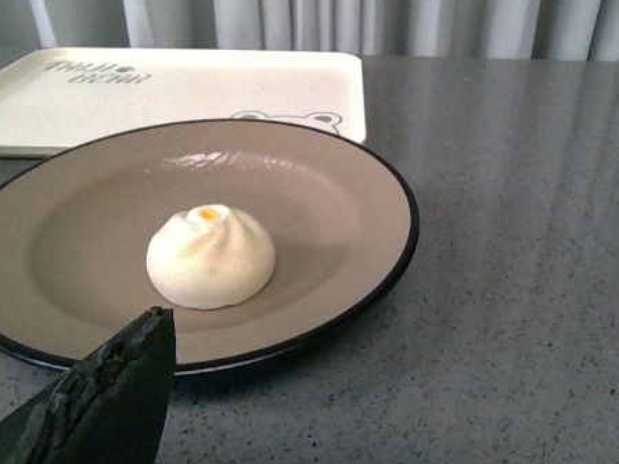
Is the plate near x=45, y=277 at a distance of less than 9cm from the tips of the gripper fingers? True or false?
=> False
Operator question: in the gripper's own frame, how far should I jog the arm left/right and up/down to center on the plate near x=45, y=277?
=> Left 14.7cm, then down 8.9cm
